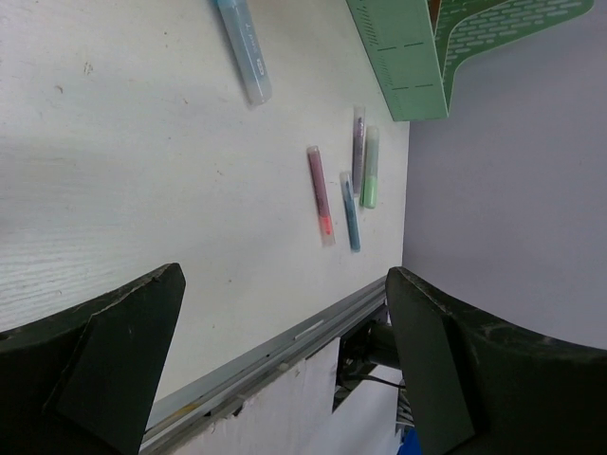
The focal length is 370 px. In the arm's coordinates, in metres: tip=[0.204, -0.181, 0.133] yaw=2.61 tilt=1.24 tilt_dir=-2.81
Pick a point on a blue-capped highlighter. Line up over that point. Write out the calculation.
Blue-capped highlighter: pixel (260, 78)
Going straight down, the gripper lands at: (102, 252)
Gap right in the image ≈ 0.125 m
Gap up in the image ≈ 0.125 m
Image right, in the arm's axes = (cos(yaw), sin(yaw)) = (cos(2.61), sin(2.61)) = (-0.862, 0.507)
Image up, in the arm's axes = (-sin(yaw), cos(yaw)) = (-0.507, -0.862)
Move = gap right × image right + gap up × image up = 0.125 × (-0.862, 0.507) + 0.125 × (-0.507, -0.862) = (-0.171, -0.044) m
Goal = tip + move = (0.204, -0.181) + (-0.171, -0.044) = (0.033, -0.225) m
Length of the move = √((-0.171)² + (-0.044)²) = 0.177 m
Lined up before moving (within 0.02 m)? 0.177 ≥ 0.02, so no
